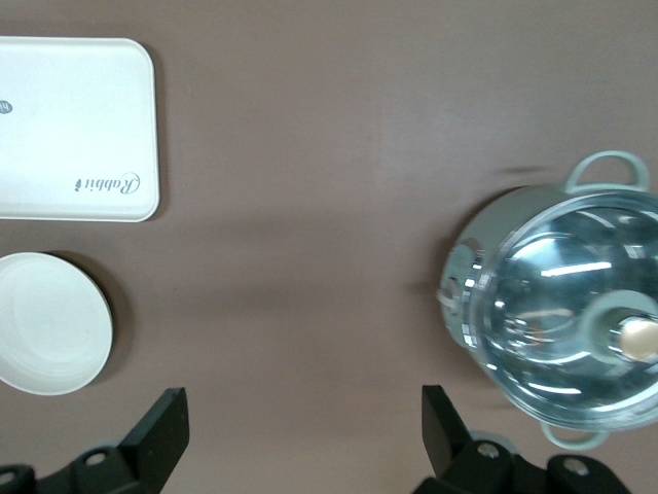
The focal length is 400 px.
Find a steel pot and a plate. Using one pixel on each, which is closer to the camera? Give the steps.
Steel pot: pixel (549, 288), depth ≈ 38.8 cm
Plate: pixel (56, 319), depth ≈ 54.1 cm
Depths: 38.8 < 54.1
Closer to the camera: steel pot
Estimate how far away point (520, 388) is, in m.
0.40
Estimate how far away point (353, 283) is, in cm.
51.6
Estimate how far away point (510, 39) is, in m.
0.46
